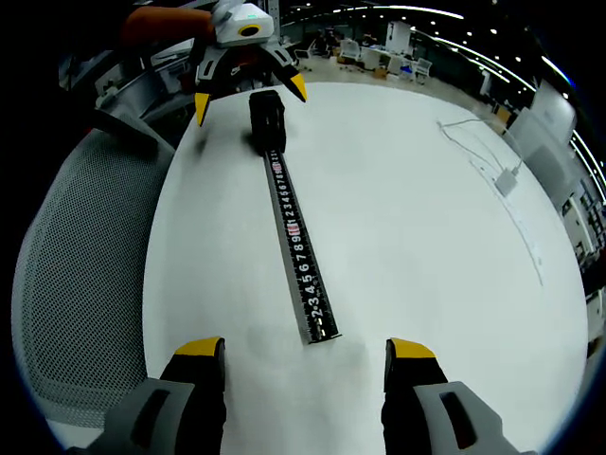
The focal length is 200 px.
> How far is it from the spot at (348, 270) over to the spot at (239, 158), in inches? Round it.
8 in
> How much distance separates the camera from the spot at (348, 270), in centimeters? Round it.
17 cm
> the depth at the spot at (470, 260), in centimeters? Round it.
17 cm
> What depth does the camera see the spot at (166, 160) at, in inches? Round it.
11 in
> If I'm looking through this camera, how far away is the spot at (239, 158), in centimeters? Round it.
25 cm
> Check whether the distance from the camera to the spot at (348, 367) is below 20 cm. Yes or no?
yes
